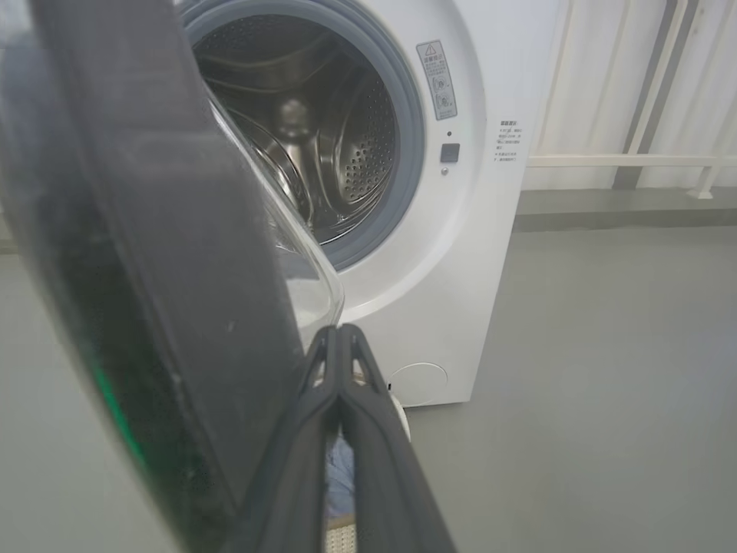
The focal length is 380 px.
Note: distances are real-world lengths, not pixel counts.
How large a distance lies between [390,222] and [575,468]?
482mm

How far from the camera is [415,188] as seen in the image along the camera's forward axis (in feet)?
1.589

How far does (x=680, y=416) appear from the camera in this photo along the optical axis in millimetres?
697

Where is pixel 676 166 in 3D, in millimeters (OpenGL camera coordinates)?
(1106, 397, -1398)

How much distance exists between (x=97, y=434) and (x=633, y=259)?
1.415 m

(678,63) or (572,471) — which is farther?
(678,63)

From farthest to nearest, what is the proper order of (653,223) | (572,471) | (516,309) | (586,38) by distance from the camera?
1. (653,223)
2. (586,38)
3. (516,309)
4. (572,471)

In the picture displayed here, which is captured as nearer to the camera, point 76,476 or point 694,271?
point 76,476

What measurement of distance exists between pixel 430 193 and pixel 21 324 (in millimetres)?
1024

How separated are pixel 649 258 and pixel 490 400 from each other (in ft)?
2.740

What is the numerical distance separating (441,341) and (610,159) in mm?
1185

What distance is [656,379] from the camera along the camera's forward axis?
0.770m

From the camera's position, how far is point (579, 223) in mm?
1367

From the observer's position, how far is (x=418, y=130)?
1.458 feet

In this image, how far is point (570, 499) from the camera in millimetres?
571

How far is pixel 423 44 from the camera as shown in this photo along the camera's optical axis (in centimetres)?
39.0

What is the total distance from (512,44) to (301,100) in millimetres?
394

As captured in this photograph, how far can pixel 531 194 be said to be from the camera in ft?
4.792

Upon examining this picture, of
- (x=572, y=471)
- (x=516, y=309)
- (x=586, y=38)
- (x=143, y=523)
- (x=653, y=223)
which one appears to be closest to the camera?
(x=143, y=523)

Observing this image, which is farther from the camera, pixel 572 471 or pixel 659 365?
pixel 659 365

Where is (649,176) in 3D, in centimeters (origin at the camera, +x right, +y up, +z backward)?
(106.3, 38.1, -148.2)

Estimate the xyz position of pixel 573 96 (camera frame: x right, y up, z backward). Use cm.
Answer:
(66.4, 58.5, -125.1)

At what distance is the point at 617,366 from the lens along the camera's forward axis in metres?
0.801
